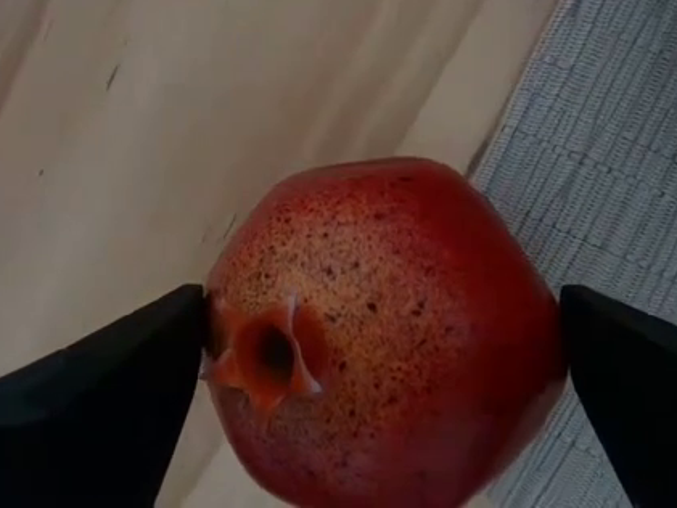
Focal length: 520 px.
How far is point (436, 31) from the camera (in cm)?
14.3
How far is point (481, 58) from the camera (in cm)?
14.2
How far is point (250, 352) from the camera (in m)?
0.09
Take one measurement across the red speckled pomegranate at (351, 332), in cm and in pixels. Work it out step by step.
Actual span ≈ 6.6 cm
Edge pixels: (211, 332), (560, 332)
Span in the image = 560 - 211 = 349 px
